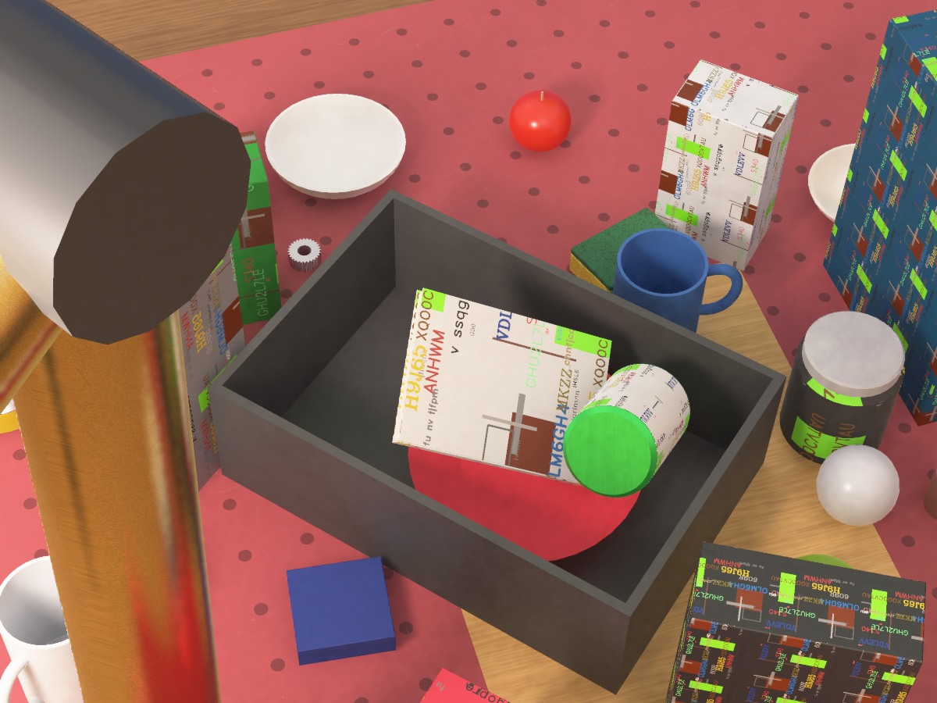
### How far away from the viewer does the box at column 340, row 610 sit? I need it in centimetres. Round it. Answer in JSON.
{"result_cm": 133}

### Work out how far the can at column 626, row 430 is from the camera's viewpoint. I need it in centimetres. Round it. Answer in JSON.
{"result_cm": 126}

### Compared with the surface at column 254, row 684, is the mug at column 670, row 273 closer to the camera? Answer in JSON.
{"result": false}

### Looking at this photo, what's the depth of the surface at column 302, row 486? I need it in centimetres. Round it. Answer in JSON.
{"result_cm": 136}

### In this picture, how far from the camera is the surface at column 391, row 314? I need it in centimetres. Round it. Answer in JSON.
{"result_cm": 154}

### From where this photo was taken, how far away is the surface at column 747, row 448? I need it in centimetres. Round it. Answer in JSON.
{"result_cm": 134}

